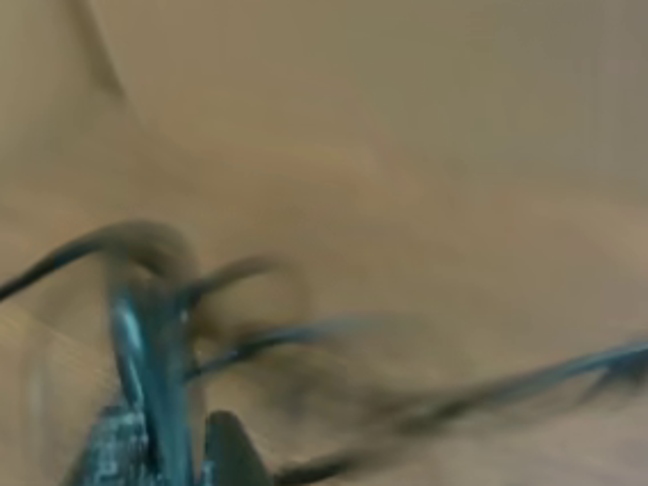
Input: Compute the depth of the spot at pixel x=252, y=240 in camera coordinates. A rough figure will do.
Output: Approximately 834 mm
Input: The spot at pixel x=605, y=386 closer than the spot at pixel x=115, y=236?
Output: Yes
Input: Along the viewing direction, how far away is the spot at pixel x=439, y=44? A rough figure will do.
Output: Approximately 736 mm
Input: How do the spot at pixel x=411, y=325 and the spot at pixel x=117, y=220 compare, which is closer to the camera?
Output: The spot at pixel x=411, y=325
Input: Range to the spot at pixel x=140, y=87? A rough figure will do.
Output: Approximately 1051 mm
